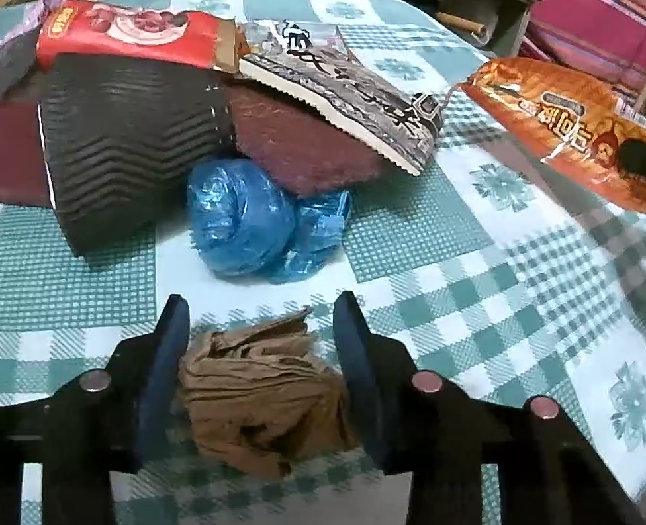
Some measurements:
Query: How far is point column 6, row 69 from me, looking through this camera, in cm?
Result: 14.7 cm
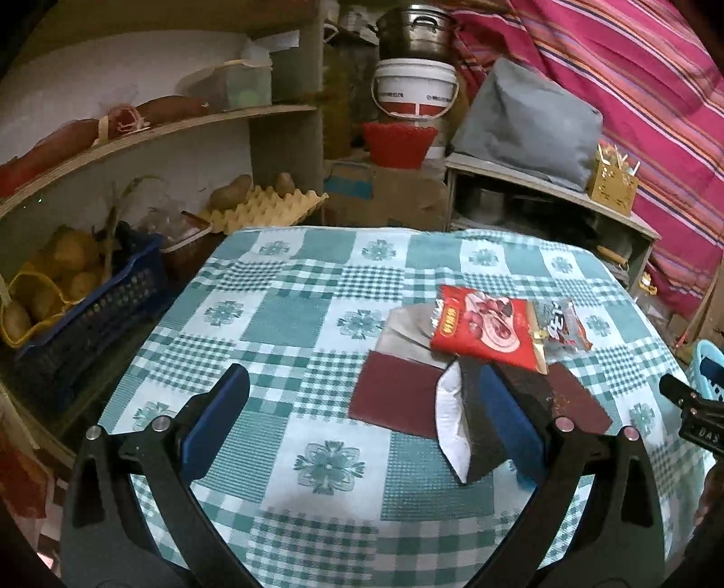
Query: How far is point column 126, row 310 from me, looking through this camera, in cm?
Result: 32.7 cm
